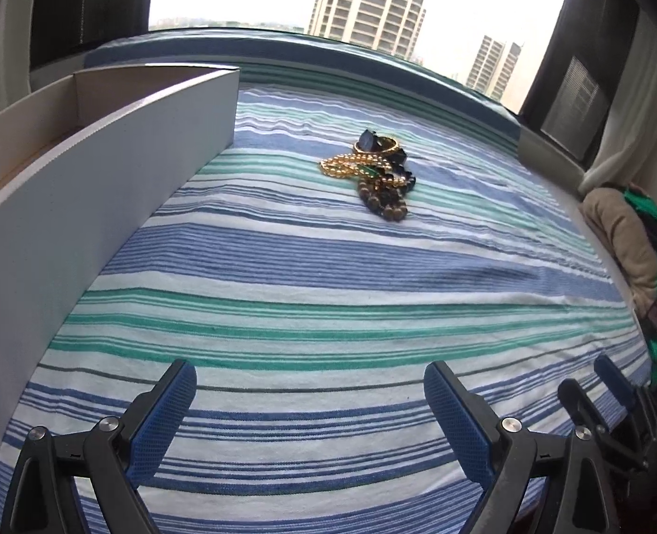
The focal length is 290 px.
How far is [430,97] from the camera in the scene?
0.636 metres

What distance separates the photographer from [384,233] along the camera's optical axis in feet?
0.905

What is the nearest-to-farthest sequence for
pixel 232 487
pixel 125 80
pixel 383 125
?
1. pixel 232 487
2. pixel 125 80
3. pixel 383 125

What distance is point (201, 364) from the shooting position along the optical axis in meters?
0.150

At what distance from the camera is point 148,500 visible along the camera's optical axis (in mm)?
88

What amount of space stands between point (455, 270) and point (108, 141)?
0.303 m

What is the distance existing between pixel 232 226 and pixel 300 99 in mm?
424

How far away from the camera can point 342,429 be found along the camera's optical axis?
0.146 m

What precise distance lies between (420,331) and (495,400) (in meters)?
0.085

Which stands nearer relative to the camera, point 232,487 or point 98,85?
point 232,487

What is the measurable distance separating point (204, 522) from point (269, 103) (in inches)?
22.40

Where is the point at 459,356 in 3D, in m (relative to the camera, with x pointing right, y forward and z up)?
(0.101, 0.200, -0.067)

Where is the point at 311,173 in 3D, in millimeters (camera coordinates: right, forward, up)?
(-18, 317, 106)

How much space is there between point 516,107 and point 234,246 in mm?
1168

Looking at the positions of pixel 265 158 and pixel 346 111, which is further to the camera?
pixel 346 111

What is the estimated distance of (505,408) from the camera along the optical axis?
0.176 meters

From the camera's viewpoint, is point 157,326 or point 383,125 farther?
point 383,125

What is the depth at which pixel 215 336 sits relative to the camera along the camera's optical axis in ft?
0.540

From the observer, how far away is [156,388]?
80mm

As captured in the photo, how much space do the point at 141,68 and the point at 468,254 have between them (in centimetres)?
46.0

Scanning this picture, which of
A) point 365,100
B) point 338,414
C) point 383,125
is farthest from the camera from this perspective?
point 365,100

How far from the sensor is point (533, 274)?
31.3cm

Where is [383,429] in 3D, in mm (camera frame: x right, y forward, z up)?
(34, 151, -95)
